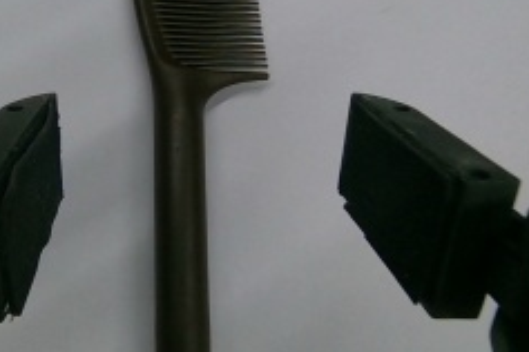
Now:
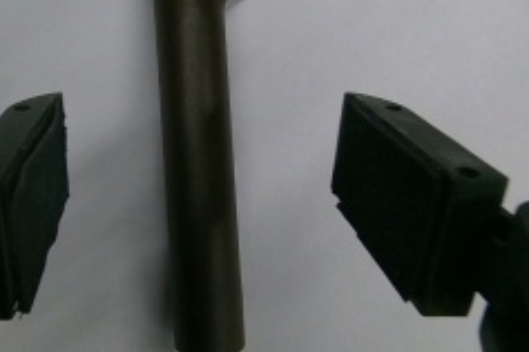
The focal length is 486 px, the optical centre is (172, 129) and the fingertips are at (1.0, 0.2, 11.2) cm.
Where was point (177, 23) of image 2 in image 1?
[168, 118]
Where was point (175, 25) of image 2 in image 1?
[167, 119]
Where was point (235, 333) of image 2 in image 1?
out of view
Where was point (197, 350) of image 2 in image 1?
out of view
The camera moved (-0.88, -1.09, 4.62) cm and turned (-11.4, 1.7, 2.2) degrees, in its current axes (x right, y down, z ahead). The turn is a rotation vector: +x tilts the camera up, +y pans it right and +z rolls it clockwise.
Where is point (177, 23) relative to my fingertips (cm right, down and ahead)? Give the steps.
In image 1: (168, 118)
Lens distortion: small
Without the rotation = (168, 118) rotated by (11.4, -1.7, -2.2) degrees = (151, 20)
Shift in x = 151 - 177 = -26 px
Pixels from centre = 151 - 172 = -21 px
Depth = (focal length * move right - pixels from centre * move ahead) / shift = (486 * (-0.88) - (-21) * 4.62) / (-26) = (-427.68 - (-97.02)) / (-26) = -330.66 / (-26) = 12.7 cm
Right of the camera = (x - centre x) * depth / focal length = (177 - 172) * 12.7 / 486 = 0.1 cm
Down from the camera = (y - centre y) * depth / focal length = (23 - 129) * 12.7 / 486 = -2.8 cm
Offset = (right, down, depth) - fingertips = (0.1, -2.8, 12.7) - (1.0, 0.2, 11.2) = (-0.9, -3.0, 1.5) cm
Between the fingers? no
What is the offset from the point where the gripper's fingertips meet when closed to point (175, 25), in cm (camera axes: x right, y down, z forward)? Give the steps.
In image 1: (167, 119)
Lens distortion: small
Without the rotation = (167, 119) rotated by (11.4, -1.7, -2.2) degrees = (150, 21)
Shift in x = 150 - 175 = -25 px
Pixels from centre = 150 - 172 = -22 px
Depth = (focal length * move right - pixels from centre * move ahead) / shift = (486 * (-0.88) - (-22) * 4.62) / (-25) = (-427.68 - (-101.64)) / (-25) = -326.04 / (-25) = 13.0 cm
Right of the camera = (x - centre x) * depth / focal length = (175 - 172) * 13.0 / 486 = 0.1 cm
Down from the camera = (y - centre y) * depth / focal length = (25 - 129) * 13.0 / 486 = -2.8 cm
Offset = (right, down, depth) - fingertips = (0.1, -2.8, 13.0) - (1.0, 0.2, 11.2) = (-0.9, -3.0, 1.8) cm
Between the fingers? no
